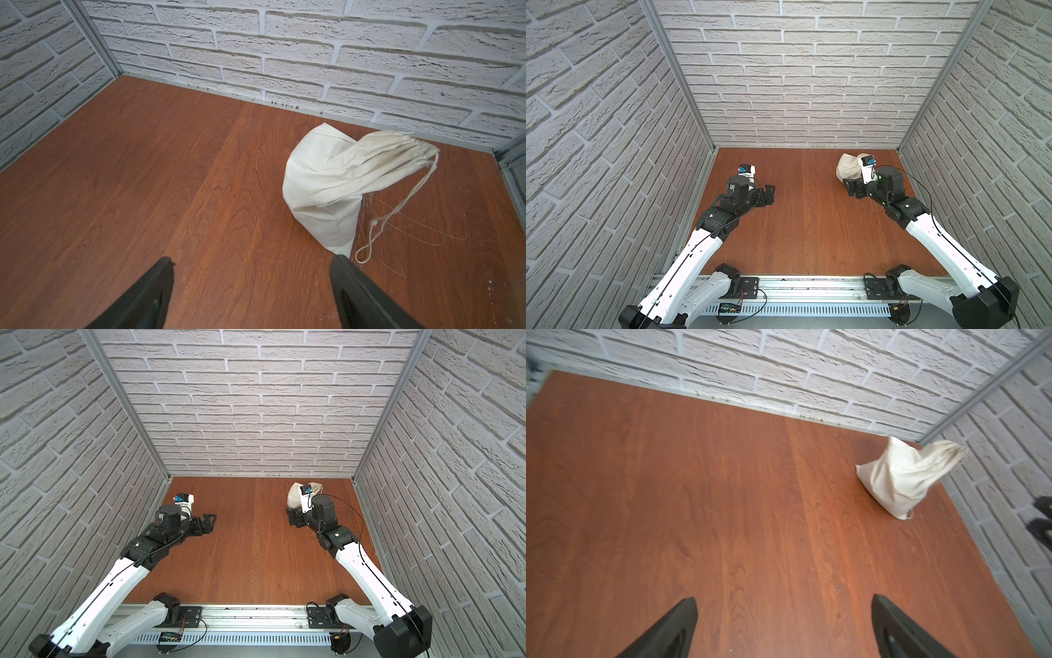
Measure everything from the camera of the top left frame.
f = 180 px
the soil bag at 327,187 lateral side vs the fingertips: Right
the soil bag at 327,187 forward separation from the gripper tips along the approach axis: 14 centimetres
